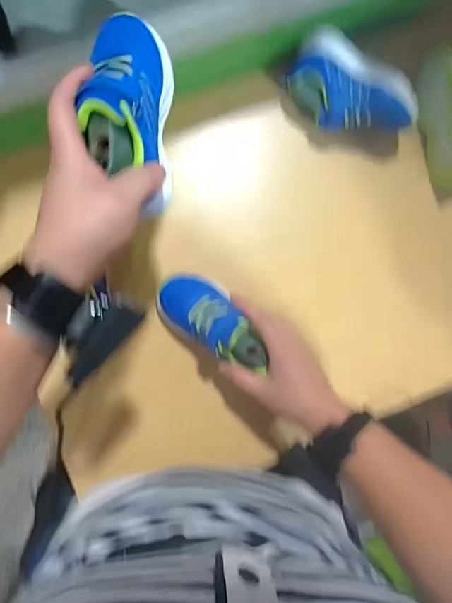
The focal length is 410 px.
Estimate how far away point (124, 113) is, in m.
0.29
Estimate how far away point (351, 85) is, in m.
0.47
